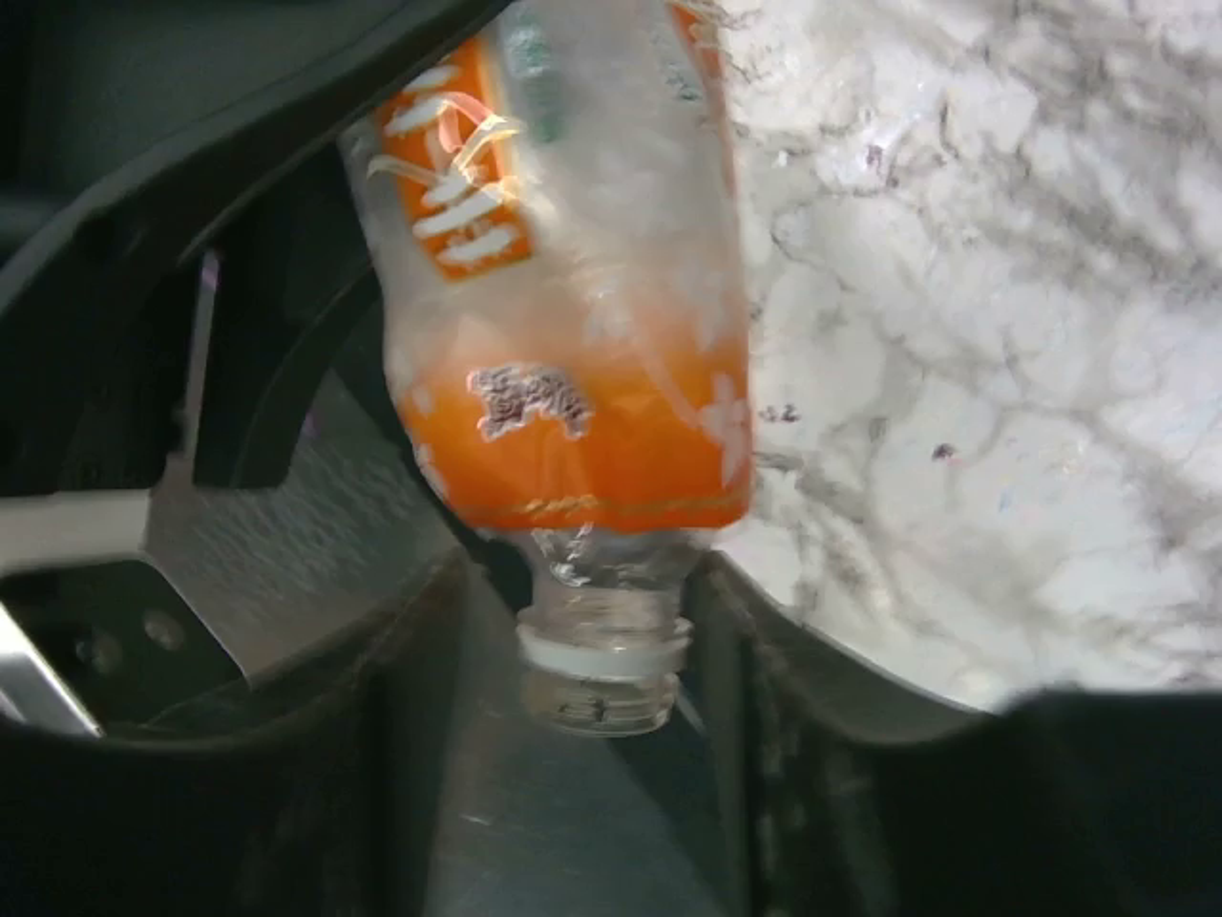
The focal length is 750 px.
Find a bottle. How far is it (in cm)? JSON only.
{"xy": [541, 182], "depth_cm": 10.8}
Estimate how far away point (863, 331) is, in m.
0.382
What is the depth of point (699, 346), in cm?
11.2
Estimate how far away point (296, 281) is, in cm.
14.8
